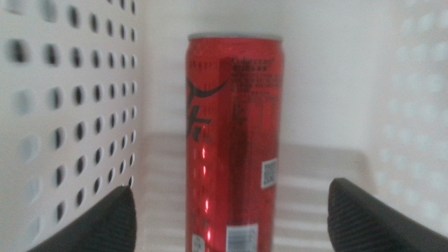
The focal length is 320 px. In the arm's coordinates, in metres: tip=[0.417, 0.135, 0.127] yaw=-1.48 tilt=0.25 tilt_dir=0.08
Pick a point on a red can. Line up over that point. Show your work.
Red can: at (234, 140)
Going straight down, the gripper lands at: (231, 172)
Gap right in the image: about 0.003 m
Gap up in the image: about 0.018 m
Image right, in the arm's axes = (cos(yaw), sin(yaw)) = (cos(-1.48), sin(-1.48)) = (0.091, -0.996)
Image up, in the arm's axes = (-sin(yaw), cos(yaw)) = (0.996, 0.091)
Move = gap right * image right + gap up * image up = 0.003 * (0.091, -0.996) + 0.018 * (0.996, 0.091) = (0.018, -0.001) m
Goal = tip + move = (0.417, 0.135) + (0.018, -0.001) = (0.435, 0.134) m
Length of the move = sqrt(0.018^2 + (-0.001)^2) = 0.018 m
Lined up before the move (within 0.02 m)? 0.018 < 0.02, so yes
